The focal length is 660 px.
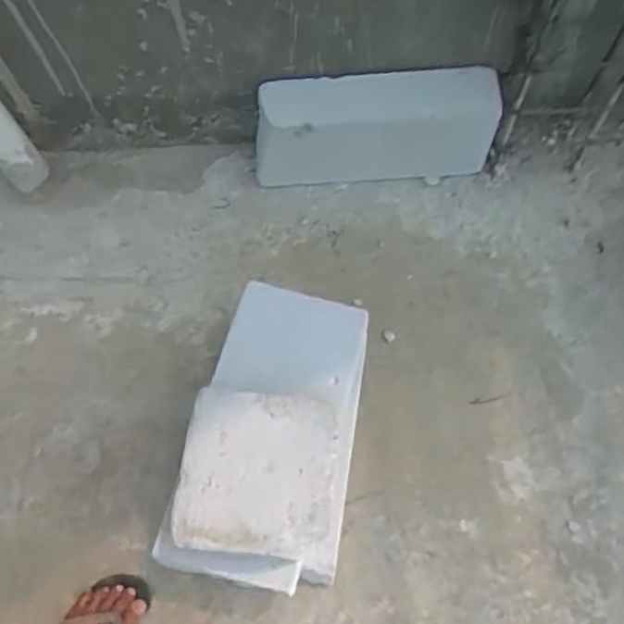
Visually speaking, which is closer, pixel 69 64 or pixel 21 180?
pixel 69 64

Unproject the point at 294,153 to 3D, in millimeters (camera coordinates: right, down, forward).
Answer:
(-32, -295, 1230)

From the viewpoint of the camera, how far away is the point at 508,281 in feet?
4.079

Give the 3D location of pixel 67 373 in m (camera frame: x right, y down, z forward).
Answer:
(-0.453, 0.114, 1.227)

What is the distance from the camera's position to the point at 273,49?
1.116 meters

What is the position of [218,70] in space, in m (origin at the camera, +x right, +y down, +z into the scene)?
(-0.166, -0.426, 1.169)

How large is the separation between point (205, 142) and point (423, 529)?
2.793 ft

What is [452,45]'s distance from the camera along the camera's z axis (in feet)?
3.766

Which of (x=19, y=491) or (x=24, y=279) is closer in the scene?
(x=19, y=491)

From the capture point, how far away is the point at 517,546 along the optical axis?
107.4 centimetres

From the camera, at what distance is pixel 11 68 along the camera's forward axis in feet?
3.552

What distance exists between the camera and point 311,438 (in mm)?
848

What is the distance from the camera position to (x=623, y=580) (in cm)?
104.0

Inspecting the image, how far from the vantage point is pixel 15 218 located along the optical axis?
1321 mm

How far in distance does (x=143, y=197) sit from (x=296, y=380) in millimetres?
587

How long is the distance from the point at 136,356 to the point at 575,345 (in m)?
0.798

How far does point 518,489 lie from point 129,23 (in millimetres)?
992

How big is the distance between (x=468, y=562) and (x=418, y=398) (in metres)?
0.280

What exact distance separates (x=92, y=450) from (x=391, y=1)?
3.010 feet

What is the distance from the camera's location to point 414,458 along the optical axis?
44.84 inches

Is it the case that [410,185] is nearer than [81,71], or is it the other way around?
[81,71]
